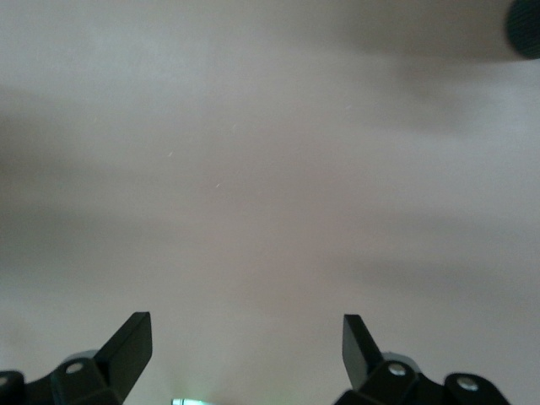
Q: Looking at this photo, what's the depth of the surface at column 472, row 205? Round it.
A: From where the picture was taken, the surface at column 472, row 205 is about 50cm away.
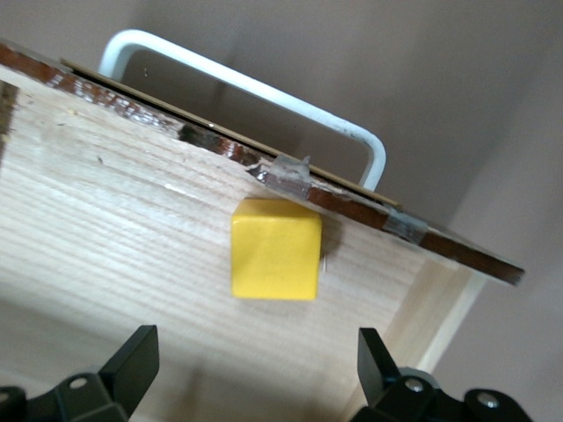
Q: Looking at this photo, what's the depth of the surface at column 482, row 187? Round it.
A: From where the picture was taken, the surface at column 482, row 187 is about 34cm away.
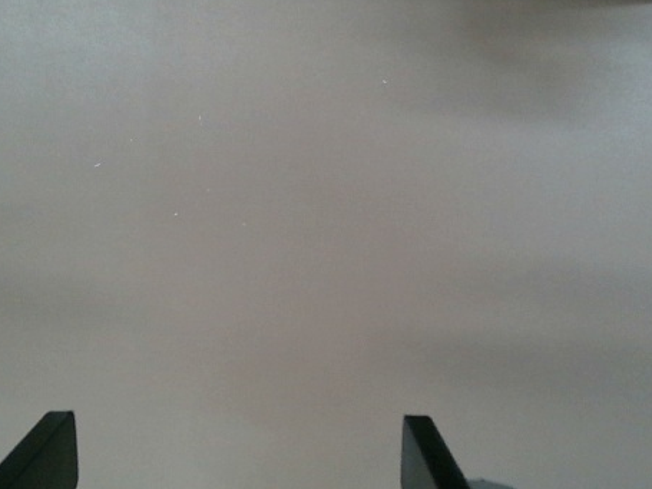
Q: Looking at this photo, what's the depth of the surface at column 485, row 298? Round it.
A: From where the picture was taken, the surface at column 485, row 298 is about 55cm away.
